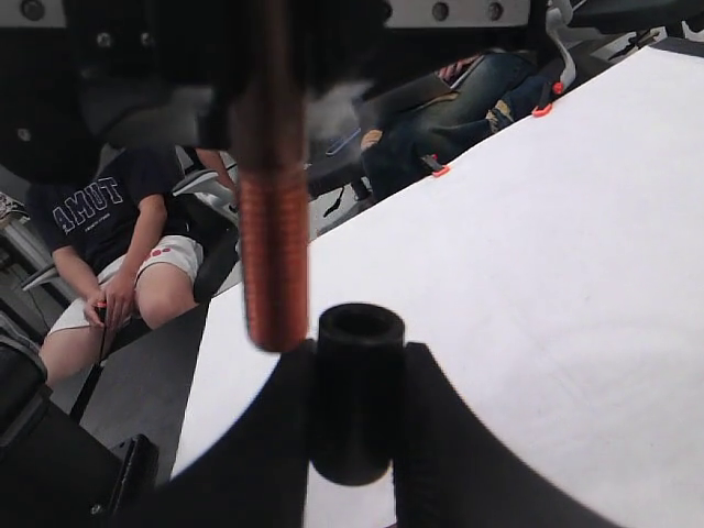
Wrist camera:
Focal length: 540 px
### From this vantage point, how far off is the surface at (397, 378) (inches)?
About 4.4 in.

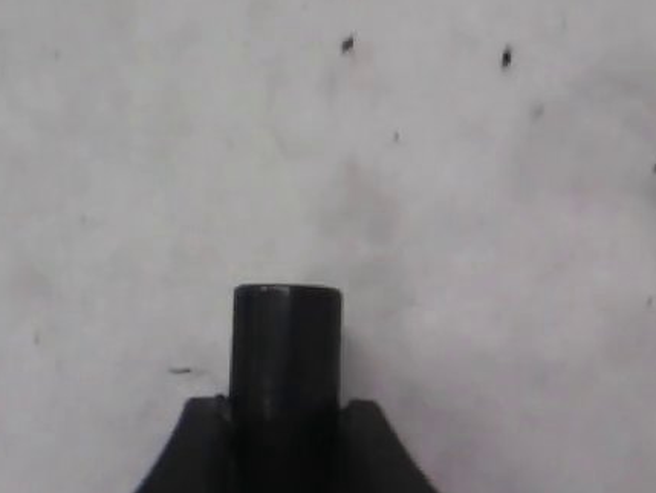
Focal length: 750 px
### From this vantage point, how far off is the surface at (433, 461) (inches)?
About 5.4 in.

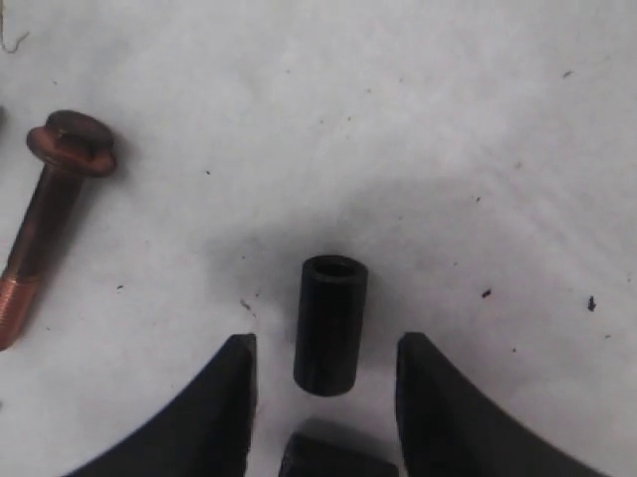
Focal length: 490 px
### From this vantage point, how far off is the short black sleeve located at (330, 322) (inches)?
About 5.0 in.

